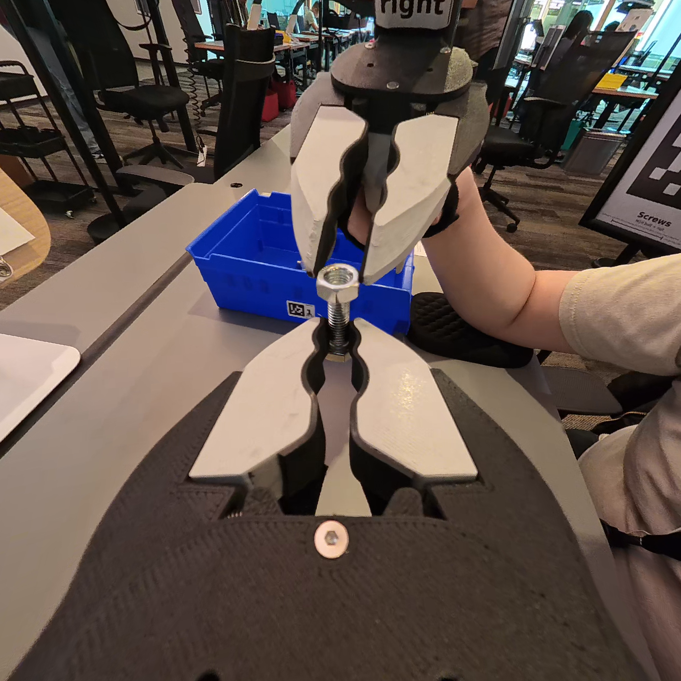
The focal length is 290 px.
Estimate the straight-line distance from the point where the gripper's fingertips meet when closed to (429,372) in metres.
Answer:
0.062

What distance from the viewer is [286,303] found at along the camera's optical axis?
39.4 cm

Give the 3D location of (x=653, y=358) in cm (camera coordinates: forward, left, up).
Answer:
(27.3, -29.9, -1.7)

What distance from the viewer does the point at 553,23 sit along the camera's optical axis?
13.229ft

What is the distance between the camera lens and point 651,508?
0.937 ft

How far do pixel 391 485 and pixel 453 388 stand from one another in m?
0.035

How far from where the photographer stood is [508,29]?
125.7 centimetres

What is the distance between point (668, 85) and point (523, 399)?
68.0 centimetres

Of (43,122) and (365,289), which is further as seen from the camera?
(43,122)

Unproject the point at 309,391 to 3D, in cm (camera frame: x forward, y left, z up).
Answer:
(8.6, 1.0, -1.5)

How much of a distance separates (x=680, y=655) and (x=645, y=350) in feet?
0.904

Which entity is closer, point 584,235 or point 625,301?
point 625,301

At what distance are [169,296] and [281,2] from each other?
683.4 centimetres

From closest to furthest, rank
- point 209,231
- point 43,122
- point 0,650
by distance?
point 0,650, point 209,231, point 43,122

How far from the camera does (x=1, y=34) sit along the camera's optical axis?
3.216 m

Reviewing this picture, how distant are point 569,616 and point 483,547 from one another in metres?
0.014

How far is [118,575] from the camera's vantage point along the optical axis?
49 millimetres

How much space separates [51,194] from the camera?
75.20 inches

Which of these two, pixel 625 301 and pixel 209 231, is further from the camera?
pixel 209 231

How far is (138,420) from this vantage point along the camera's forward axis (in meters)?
0.308

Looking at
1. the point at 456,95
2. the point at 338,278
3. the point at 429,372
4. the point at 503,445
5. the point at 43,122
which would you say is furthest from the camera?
the point at 43,122

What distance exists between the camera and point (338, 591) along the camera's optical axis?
1.73 inches

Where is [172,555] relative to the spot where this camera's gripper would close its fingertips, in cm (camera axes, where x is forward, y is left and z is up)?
(-9.6, 2.8, -4.5)

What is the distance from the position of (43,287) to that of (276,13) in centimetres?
680.6

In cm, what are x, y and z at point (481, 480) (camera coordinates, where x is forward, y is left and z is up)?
(6.3, -3.1, -3.1)

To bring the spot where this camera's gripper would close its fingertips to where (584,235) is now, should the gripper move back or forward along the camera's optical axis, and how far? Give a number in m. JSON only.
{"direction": "forward", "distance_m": 2.116}

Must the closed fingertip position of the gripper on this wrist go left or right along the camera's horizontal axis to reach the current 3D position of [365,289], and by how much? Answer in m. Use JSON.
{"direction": "right", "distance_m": 0.030}
